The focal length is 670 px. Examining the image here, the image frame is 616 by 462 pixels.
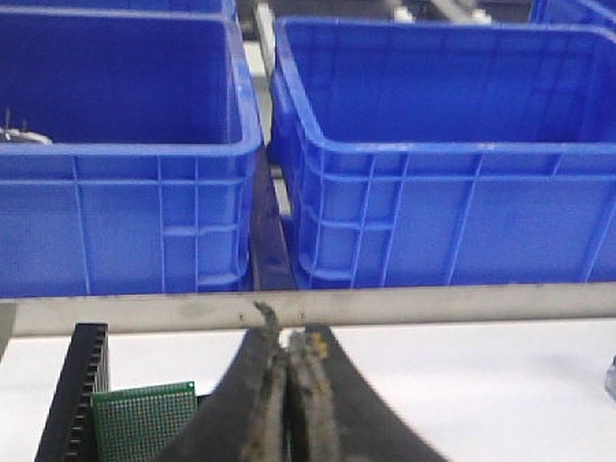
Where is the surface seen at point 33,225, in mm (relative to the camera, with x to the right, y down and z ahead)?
(-221, -4, 535)

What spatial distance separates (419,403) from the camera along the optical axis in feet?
1.776

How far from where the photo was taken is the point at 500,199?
23.48 inches

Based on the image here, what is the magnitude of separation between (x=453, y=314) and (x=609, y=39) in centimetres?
43.0

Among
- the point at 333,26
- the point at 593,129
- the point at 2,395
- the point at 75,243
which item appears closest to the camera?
the point at 2,395

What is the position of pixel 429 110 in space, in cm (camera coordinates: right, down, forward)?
(15.6, -15.5, 87.0)

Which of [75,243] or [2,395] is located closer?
[2,395]

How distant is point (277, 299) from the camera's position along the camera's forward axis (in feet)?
2.001

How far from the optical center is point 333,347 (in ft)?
0.366

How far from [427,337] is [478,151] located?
17.8 cm

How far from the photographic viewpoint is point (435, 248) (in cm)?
61.9

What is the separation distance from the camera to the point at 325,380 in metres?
0.099

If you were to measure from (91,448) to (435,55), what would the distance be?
2.070 feet

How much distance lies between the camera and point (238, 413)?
0.292ft

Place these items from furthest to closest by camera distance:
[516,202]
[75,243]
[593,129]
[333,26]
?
[593,129], [333,26], [516,202], [75,243]

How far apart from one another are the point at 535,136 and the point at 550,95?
2.27 inches

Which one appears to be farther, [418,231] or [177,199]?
[418,231]

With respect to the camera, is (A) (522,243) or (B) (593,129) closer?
(A) (522,243)

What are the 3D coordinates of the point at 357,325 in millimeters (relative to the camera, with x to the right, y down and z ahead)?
(47, 89, 633)

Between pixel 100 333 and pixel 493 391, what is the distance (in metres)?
0.319

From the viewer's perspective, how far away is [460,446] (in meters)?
0.502

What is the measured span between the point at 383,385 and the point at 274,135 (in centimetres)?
36.2

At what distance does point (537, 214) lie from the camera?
0.614 m
